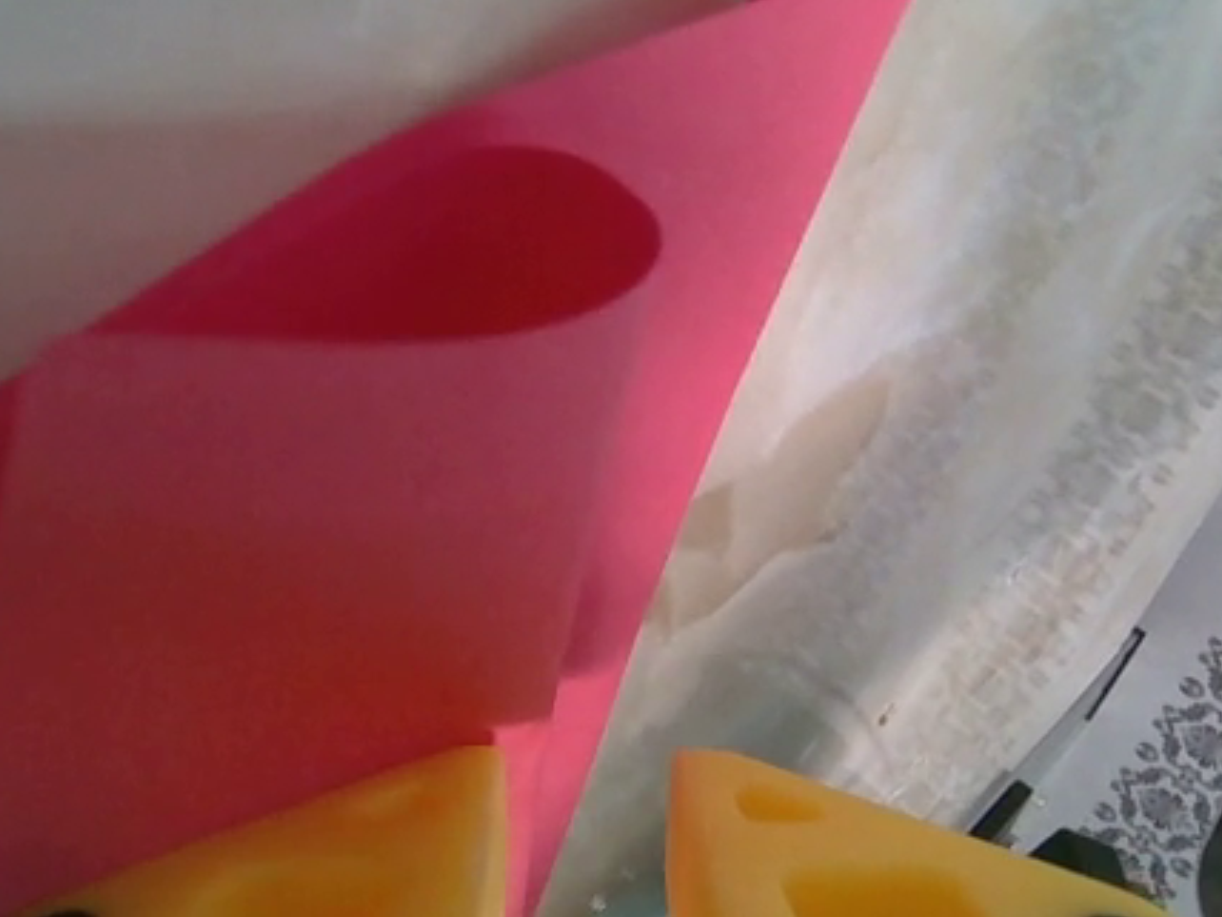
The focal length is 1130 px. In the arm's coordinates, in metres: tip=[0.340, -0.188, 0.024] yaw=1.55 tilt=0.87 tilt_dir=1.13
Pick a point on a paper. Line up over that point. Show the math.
Paper: pixel (341, 438)
Going straight down, the gripper lands at: (546, 763)
Error right in the image ≈ -0.011 m
Error up in the image ≈ 0.046 m
Image right, in the arm's axes = (cos(yaw), sin(yaw)) = (cos(1.55), sin(1.55)) = (0.021, 1.000)
Image up, in the arm's axes = (-sin(yaw), cos(yaw)) = (-1.000, 0.021)
Move = error right * image right + error up * image up = -0.011 * (0.021, 1.000) + 0.046 * (-1.000, 0.021) = (-0.046, -0.010) m
New position = tip + move = (0.340, -0.188) + (-0.046, -0.010) = (0.294, -0.198) m
Distance to move = sqrt((-0.046)^2 + (-0.010)^2) = 0.047 m
Lined up already (within 0.02 m)? 0.047 >= 0.02, so no
